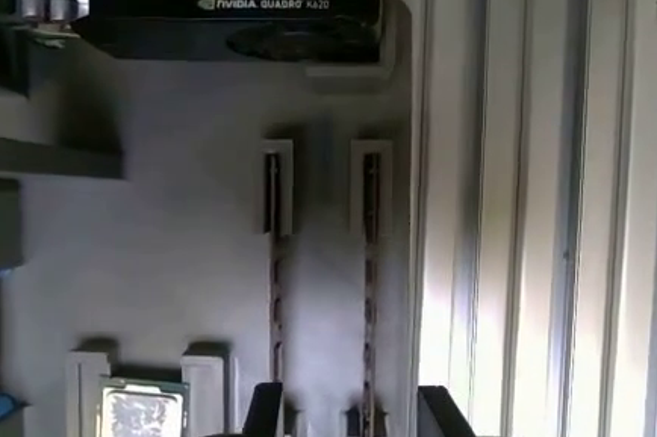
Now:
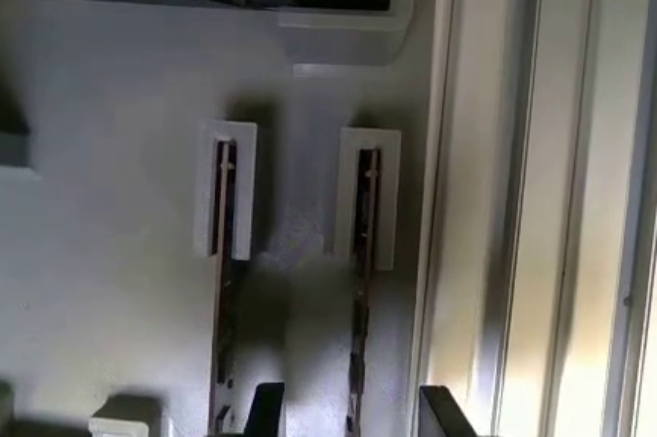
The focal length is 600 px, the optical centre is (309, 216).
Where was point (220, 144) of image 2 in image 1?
[268, 155]
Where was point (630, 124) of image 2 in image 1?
[557, 125]
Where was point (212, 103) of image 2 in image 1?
[259, 125]
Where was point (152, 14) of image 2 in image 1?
[209, 63]
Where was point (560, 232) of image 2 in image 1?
[512, 205]
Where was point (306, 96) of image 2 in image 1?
[324, 116]
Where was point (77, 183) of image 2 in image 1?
[161, 188]
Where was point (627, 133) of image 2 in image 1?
[556, 131]
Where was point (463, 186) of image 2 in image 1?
[440, 176]
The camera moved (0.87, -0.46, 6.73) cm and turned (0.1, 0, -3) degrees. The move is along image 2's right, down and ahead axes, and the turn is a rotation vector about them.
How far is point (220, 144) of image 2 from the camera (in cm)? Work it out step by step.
Same point in image 1: (268, 155)
Lens distortion: small
Without the rotation = (268, 155) rotated by (-0.1, 0, 3) degrees = (271, 154)
Shift in x = 271 - 220 = 51 px
Pixels from centre = 271 - 309 = -38 px
Depth = (focal length * move right - pixels from centre * move ahead) / shift = (600 * 0.87 - (-38) * 6.73) / 51 = (522 - (-255.74)) / 51 = 777.74 / 51 = 15.2 cm
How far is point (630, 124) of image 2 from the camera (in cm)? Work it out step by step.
Same point in image 1: (557, 125)
Lens distortion: small
Without the rotation = (557, 125) rotated by (-0.1, 0, 3) degrees = (561, 139)
Shift in x = 561 - 630 = -69 px
Pixels from centre = 561 - 309 = 252 px
Depth = (focal length * move right - pixels from centre * move ahead) / shift = (600 * 0.87 - 252 * 6.73) / (-69) = (522 - 1695.96) / (-69) = -1173.96 / (-69) = 17.0 cm
